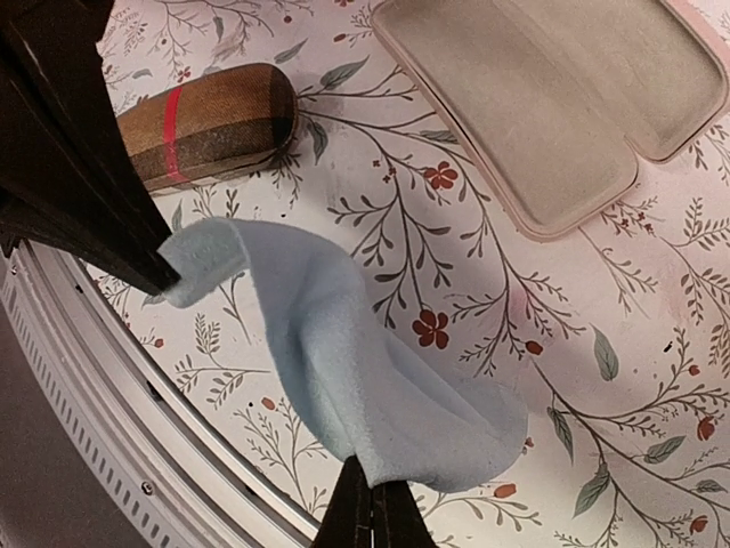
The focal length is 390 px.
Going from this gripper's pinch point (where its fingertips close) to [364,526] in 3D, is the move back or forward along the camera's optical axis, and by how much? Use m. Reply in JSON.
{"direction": "back", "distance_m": 0.028}

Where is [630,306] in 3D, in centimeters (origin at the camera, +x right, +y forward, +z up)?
(12.2, 15.1, -1.6)

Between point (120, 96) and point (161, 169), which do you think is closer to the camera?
point (161, 169)

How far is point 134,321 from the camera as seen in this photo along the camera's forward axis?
9.05 inches

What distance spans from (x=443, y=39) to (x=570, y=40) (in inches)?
2.85

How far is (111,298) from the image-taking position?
0.240 m

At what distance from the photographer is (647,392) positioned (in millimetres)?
144

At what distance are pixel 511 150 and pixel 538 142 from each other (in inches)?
0.58

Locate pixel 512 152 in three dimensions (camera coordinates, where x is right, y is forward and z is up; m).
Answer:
(0.070, 0.172, 0.057)

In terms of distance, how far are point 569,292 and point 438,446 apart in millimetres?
111

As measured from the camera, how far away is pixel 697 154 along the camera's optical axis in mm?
146

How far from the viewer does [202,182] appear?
0.213 m

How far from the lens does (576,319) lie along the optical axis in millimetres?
159

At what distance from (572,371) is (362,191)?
0.440ft

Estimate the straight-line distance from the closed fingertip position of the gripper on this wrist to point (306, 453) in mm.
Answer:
107

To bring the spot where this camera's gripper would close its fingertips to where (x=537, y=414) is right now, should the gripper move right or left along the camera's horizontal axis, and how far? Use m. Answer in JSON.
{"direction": "right", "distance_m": 0.076}

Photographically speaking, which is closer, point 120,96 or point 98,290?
point 98,290

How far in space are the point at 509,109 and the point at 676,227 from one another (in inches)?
4.09

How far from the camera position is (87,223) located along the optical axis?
0.242 ft

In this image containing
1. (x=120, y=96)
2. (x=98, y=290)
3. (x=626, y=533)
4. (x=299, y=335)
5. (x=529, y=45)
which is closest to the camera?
(x=299, y=335)

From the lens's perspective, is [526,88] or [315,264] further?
[526,88]

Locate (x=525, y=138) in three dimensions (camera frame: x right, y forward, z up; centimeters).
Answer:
(7.7, 17.2, 6.5)

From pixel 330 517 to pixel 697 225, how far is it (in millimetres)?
201

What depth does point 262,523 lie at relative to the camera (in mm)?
187

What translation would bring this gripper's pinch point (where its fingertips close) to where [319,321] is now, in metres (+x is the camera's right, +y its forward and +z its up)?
(-0.013, -0.001, 0.040)

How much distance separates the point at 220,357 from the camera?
0.678 ft

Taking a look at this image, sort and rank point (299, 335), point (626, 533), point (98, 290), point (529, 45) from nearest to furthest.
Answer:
point (299, 335)
point (626, 533)
point (529, 45)
point (98, 290)
